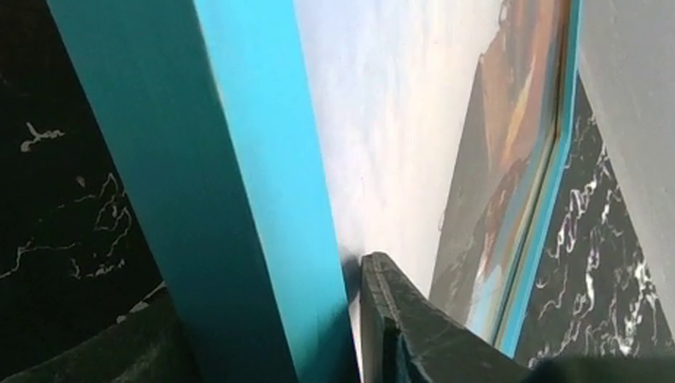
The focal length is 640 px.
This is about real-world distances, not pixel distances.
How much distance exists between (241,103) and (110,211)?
159mm

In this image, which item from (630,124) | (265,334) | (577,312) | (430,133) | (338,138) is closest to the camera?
(265,334)

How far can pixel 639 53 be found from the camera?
63.7 cm

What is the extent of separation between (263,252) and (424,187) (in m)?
0.107

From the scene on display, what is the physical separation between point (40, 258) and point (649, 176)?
64.4 centimetres

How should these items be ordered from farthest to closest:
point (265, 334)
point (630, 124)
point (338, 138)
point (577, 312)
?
point (630, 124) > point (577, 312) > point (338, 138) > point (265, 334)

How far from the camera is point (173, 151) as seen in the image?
80 millimetres

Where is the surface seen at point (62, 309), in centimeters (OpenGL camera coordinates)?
(-8.8, -3.8, -20.1)

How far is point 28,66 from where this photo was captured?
8.22 inches

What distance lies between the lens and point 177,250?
9.1 cm

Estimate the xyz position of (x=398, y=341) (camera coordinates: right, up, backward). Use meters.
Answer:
(0.009, -0.022, -0.093)

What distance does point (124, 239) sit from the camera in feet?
0.732

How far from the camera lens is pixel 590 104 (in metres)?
0.681

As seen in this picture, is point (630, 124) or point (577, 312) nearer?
point (577, 312)

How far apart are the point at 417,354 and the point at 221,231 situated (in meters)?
0.031

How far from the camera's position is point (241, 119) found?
0.260ft

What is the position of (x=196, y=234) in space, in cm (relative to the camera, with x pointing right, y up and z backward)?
(-2.0, -0.6, -8.8)

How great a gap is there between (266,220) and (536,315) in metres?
0.416

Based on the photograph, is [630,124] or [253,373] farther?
[630,124]

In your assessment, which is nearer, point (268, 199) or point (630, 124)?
point (268, 199)

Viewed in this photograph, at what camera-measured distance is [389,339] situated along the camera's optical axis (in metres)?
0.097

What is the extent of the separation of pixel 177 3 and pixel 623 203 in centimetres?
69.0

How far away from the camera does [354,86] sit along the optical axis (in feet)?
0.436
